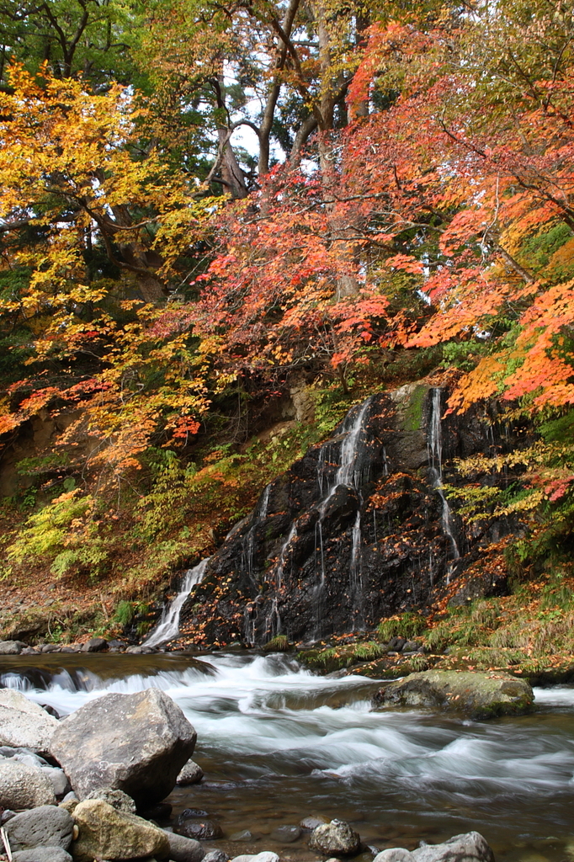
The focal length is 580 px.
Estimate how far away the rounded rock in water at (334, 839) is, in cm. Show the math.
Endpoints: (308, 843), (360, 842)
Physical span: about 30.0 cm
Span in the image = sqrt((360 - 308)^2 + (843 - 842)^2) = 52 px
Distance from the camera = focal length * physical span / span in the image = 580 * 30.0 / 52 = 334.6 cm
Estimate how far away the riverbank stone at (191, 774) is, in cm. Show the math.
Endpoints: (196, 762), (178, 785)
Physical span: about 22.6 cm
Span in the image = sqrt((196 - 178)^2 + (785 - 762)^2) = 29 px
Distance from the camera = focal length * physical span / span in the image = 580 * 22.6 / 29 = 452.0 cm
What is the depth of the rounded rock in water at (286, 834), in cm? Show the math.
Endpoints: (270, 833), (301, 833)
Physical span: about 19.6 cm
Span in the image = 301 - 270 = 31 px
Distance from the camera = focal length * physical span / span in the image = 580 * 19.6 / 31 = 366.7 cm
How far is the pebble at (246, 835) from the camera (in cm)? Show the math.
Endpoints: (229, 836), (260, 836)
Physical span: about 19.2 cm
Span in the image = 260 - 229 = 31 px
Distance from the camera = focal length * physical span / span in the image = 580 * 19.2 / 31 = 359.2 cm
